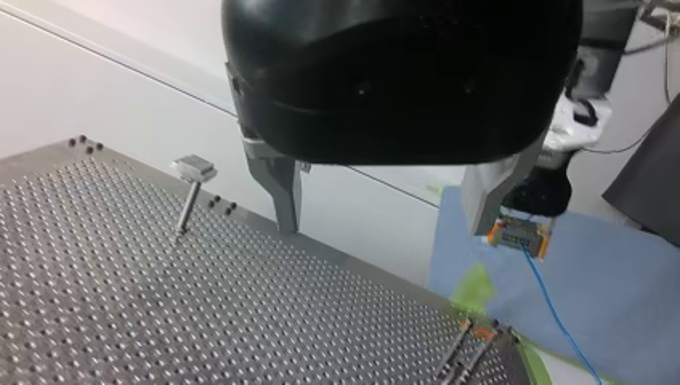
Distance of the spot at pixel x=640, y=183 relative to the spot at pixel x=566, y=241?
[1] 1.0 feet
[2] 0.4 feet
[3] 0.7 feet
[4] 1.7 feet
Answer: [1] 1.0 feet
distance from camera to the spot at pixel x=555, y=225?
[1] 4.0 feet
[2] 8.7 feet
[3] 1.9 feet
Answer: [1] 4.0 feet
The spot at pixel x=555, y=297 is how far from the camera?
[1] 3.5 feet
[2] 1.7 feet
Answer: [1] 3.5 feet
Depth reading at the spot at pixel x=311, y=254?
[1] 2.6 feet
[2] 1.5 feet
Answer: [1] 2.6 feet
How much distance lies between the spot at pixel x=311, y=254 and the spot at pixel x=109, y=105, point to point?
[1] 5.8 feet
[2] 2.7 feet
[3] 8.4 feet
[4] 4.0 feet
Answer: [2] 2.7 feet
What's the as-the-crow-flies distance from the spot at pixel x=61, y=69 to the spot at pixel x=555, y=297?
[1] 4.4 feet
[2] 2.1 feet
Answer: [1] 4.4 feet
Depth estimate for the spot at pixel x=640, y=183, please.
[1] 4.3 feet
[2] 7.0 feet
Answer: [1] 4.3 feet
